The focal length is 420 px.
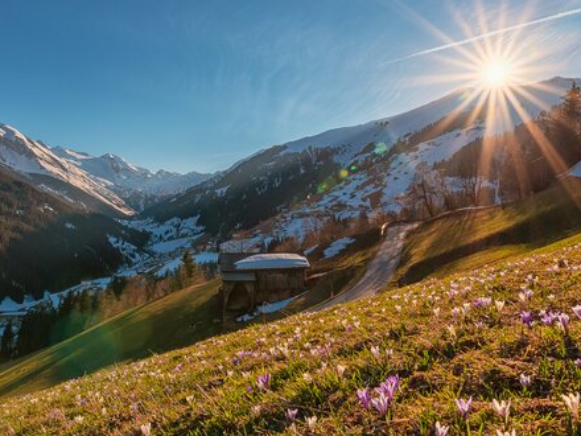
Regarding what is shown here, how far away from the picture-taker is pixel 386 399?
3.17 meters

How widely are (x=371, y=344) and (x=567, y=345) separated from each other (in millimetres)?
2280

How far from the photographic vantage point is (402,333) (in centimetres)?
595

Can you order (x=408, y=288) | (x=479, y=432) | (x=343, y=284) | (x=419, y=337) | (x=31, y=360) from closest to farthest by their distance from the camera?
1. (x=479, y=432)
2. (x=419, y=337)
3. (x=408, y=288)
4. (x=343, y=284)
5. (x=31, y=360)

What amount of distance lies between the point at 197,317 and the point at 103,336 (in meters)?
17.4

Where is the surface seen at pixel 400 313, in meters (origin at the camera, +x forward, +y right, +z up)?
(7.90, 1.98, -1.78)

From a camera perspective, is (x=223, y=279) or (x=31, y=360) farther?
(x=31, y=360)

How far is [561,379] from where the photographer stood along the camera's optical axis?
3.18 m

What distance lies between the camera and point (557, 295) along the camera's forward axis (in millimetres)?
6277

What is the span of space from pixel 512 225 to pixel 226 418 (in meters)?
47.3

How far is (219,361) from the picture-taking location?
808 centimetres

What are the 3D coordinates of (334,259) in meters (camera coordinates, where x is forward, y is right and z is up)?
(70.21, 6.91, -7.00)

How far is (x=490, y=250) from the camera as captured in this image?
136ft

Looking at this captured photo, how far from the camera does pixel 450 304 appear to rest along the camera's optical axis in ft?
24.4

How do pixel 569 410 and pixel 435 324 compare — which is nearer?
pixel 569 410

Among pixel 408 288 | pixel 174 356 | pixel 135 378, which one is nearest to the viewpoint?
pixel 135 378

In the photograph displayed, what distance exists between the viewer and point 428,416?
9.91 feet

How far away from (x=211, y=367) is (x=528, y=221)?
45.1m

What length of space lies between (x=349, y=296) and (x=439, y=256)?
10.6m

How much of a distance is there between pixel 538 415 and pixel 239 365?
5084 mm

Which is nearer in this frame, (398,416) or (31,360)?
(398,416)

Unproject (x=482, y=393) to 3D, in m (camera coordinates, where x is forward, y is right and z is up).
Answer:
(3.46, 1.51, -1.40)

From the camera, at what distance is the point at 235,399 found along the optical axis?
4787mm
